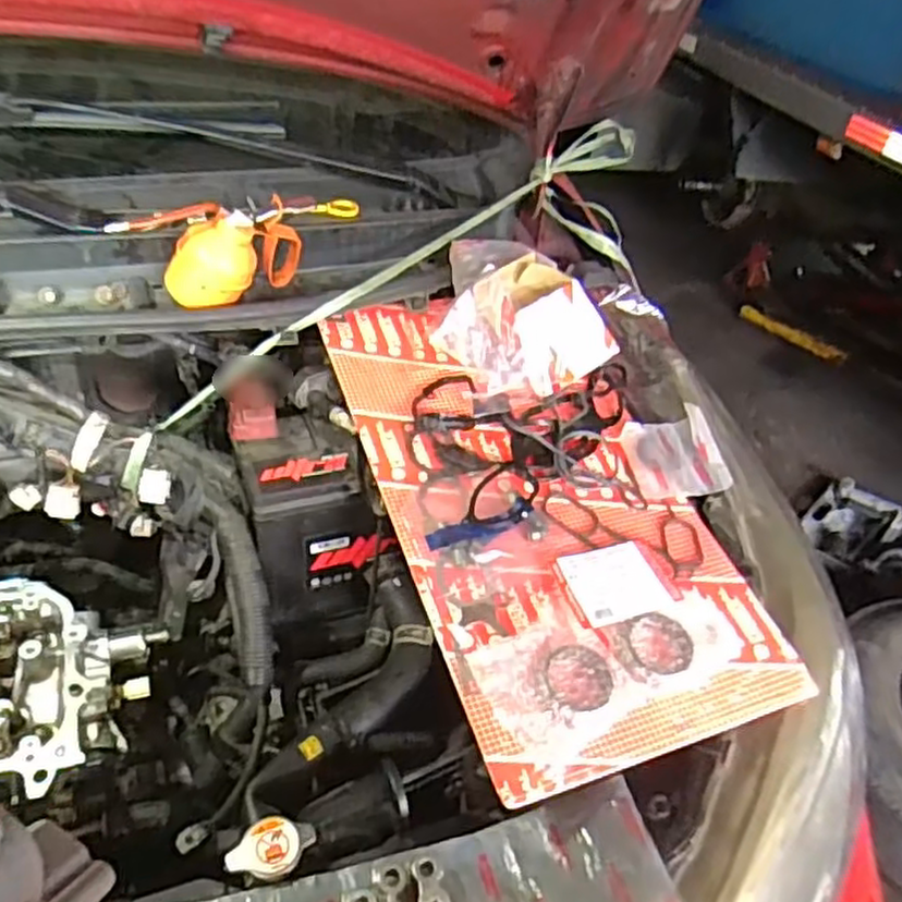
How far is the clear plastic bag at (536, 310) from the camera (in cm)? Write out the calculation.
Endpoints: (430, 340), (616, 340)
Physical size ≈ 19.8 cm
Apparent size = 616 − 430 = 186 px
Focal length ≈ 790 px
Depth = focal length × physical size ÷ apparent size = 790 × 19.8 ÷ 186 = 84.1 cm
